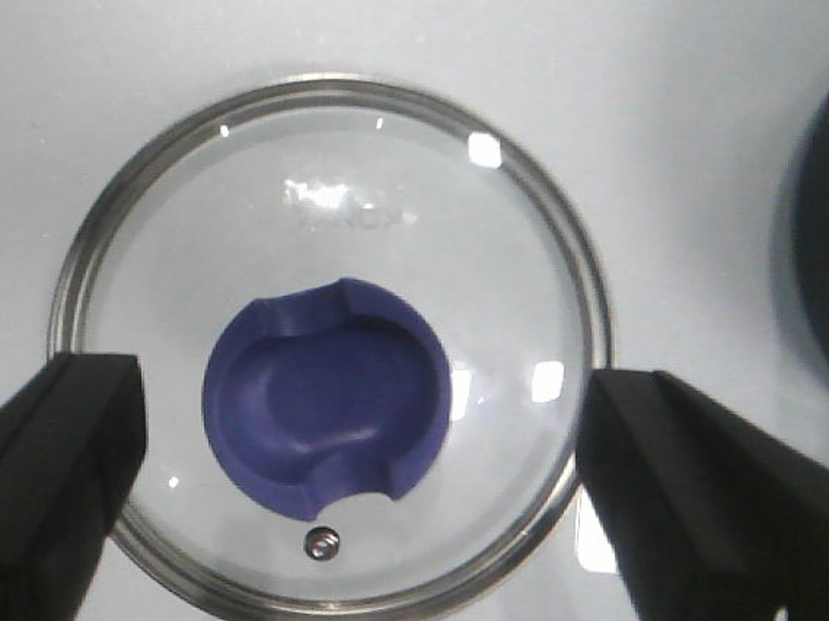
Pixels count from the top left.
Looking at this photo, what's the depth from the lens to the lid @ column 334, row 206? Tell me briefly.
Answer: Its depth is about 225 millimetres.
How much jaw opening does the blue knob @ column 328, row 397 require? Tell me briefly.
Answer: Roughly 60 millimetres.
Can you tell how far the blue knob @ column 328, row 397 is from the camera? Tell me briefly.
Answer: Roughly 177 millimetres from the viewpoint.
